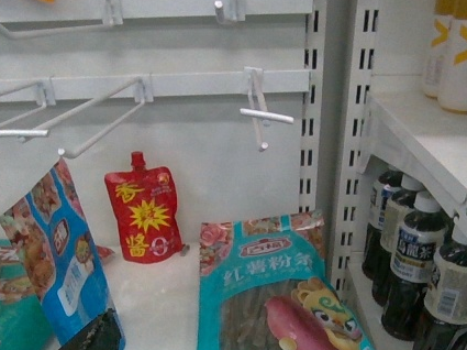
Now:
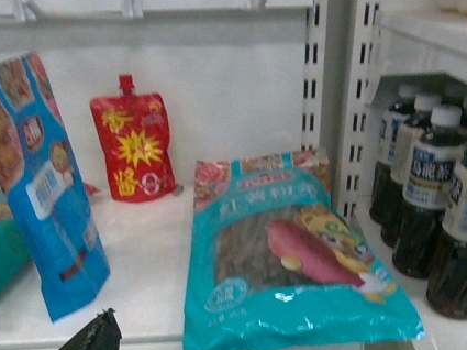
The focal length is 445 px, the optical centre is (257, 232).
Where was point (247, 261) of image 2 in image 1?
[249, 339]
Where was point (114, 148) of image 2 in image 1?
[127, 216]
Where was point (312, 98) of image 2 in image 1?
[309, 165]
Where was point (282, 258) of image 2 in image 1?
[280, 339]
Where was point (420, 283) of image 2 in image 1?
[406, 345]
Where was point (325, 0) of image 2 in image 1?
[320, 79]
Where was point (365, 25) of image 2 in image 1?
[357, 103]
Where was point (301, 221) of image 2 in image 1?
[297, 298]
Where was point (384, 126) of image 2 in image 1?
[374, 194]
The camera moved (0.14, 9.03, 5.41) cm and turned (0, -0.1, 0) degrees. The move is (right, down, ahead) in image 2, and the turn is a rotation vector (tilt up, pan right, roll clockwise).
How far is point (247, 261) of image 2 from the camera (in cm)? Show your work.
Same point in image 1: (249, 339)
Lens distortion: small
With the camera's turn undone = (249, 339) rotated by (0, 0.1, 0) degrees = (250, 339)
Disparity in y = 339 − 261 = 78 px
Pixels from centre = 339 − 232 = 107 px
Depth = (focal length × move down − pixels from centre × move ahead) / disparity = (445 × 9.03 − 107 × 5.41) / 78 = (4018.35 − 578.87) / 78 = 3439.48 / 78 = 44.1 cm
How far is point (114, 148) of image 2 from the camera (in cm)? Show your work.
Same point in image 1: (127, 216)
Lens distortion: small
With the camera's turn undone = (127, 216) rotated by (0, 0.1, 0) degrees = (128, 216)
Disparity in y = 216 − 148 = 68 px
Pixels from centre = 216 − 232 = -16 px
Depth = (focal length × move down − pixels from centre × move ahead) / disparity = (445 × 9.03 − (-16) × 5.41) / 68 = (4018.35 − (-86.56)) / 68 = 4104.91 / 68 = 60.4 cm
